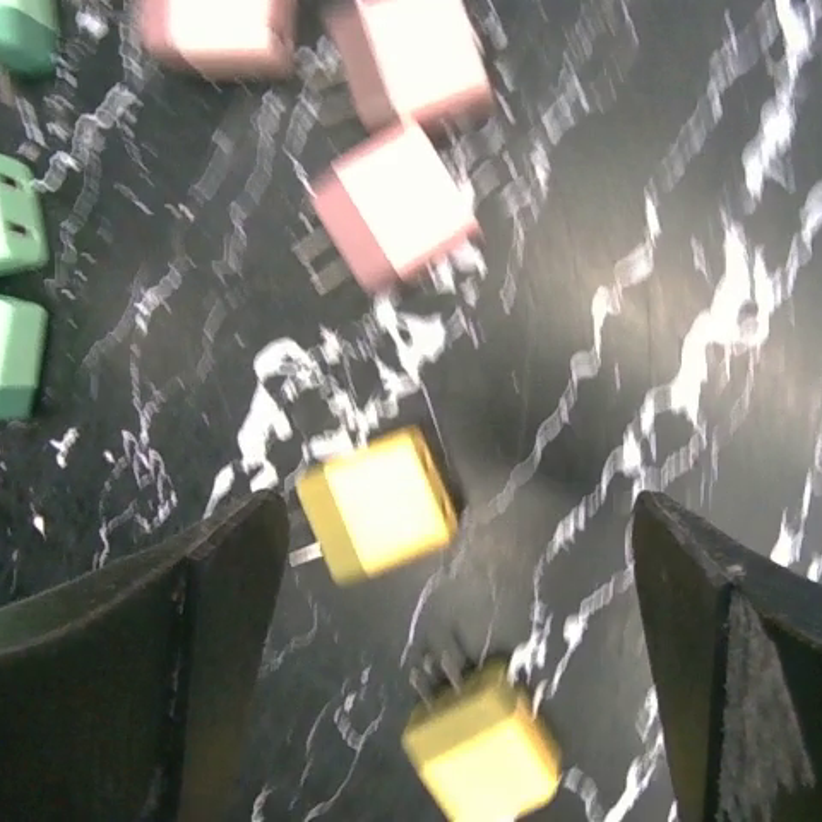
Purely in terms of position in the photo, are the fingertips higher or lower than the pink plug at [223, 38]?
lower
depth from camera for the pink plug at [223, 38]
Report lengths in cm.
approximately 24.9 cm
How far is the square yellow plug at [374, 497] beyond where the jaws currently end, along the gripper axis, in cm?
approximately 6.2 cm
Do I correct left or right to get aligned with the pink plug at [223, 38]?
left
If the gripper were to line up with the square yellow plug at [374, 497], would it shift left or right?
left
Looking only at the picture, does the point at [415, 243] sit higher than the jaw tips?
yes
